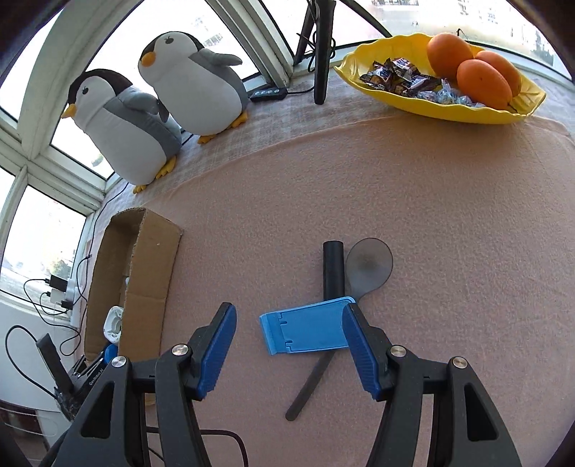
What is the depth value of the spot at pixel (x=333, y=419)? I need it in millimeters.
about 135 millimeters
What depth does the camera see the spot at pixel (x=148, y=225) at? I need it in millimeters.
about 222 millimeters
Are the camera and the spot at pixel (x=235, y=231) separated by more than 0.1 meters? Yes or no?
yes
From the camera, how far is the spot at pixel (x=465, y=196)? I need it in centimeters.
about 14.5 centimeters
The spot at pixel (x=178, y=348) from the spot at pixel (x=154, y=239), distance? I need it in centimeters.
about 20.3 centimeters
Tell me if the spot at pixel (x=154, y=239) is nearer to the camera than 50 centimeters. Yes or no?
yes
